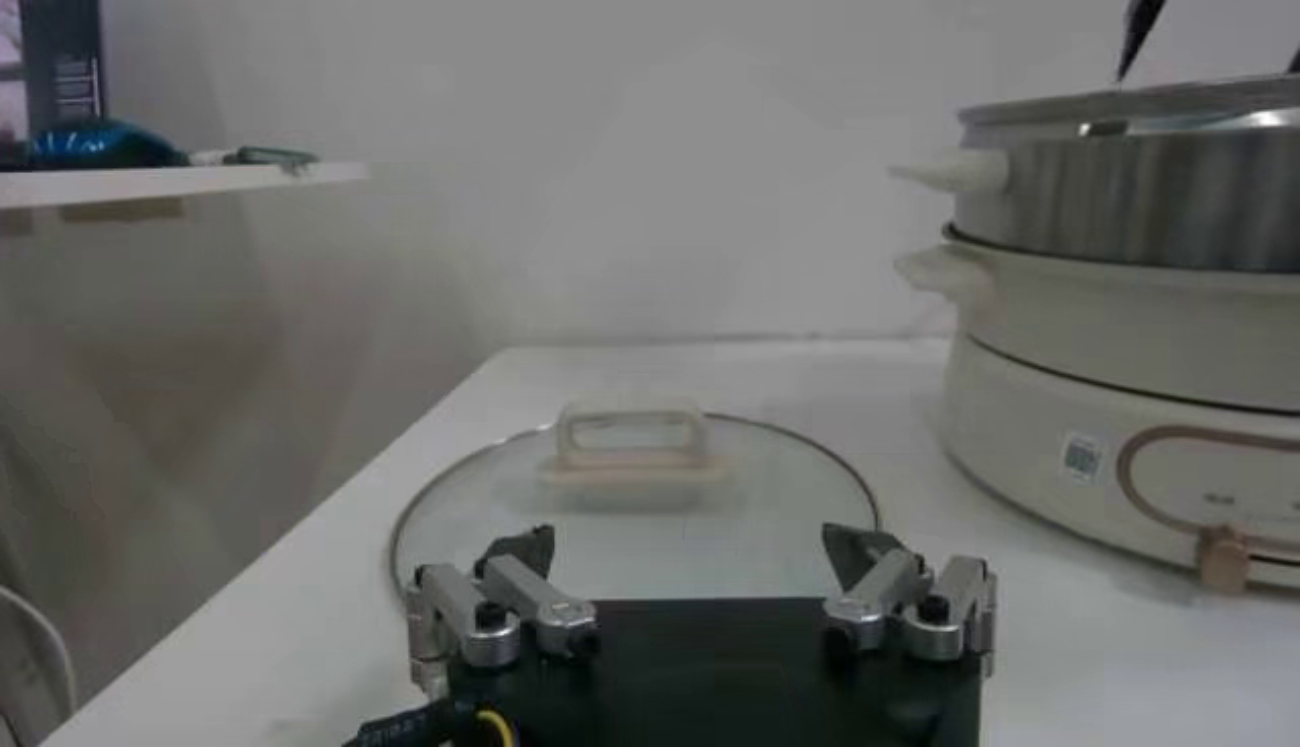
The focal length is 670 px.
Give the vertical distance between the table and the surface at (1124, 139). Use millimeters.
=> 201 mm
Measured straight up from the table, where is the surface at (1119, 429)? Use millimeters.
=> 73 mm
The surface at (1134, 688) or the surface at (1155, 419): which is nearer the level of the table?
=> The surface at (1134, 688)
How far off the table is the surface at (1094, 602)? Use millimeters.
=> 0 mm
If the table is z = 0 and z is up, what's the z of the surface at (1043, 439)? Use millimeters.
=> 55 mm
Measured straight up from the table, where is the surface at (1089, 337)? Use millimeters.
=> 112 mm
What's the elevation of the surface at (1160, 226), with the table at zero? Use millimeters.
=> 166 mm
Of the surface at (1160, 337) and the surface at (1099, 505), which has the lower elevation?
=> The surface at (1099, 505)
